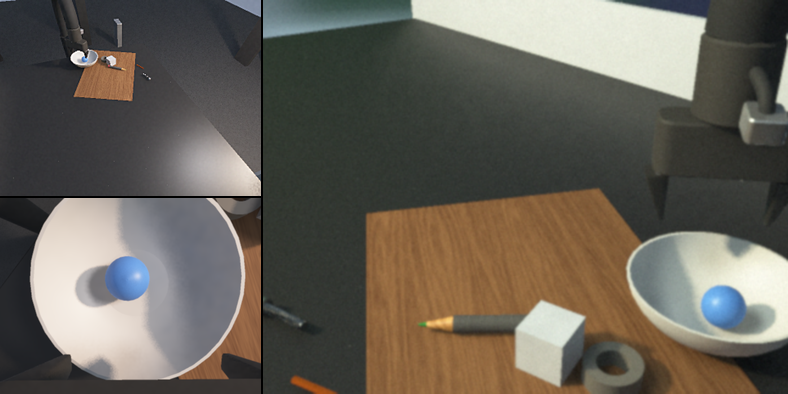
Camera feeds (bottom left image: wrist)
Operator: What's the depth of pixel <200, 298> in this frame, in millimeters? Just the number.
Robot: 194
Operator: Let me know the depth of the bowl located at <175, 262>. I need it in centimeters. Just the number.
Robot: 20.5
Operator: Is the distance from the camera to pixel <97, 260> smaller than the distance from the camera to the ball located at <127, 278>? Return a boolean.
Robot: false
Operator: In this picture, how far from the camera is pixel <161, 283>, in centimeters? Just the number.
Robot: 20.9
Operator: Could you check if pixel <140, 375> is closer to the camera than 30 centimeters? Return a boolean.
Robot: true
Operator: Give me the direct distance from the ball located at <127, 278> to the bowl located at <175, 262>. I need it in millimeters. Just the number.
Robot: 69
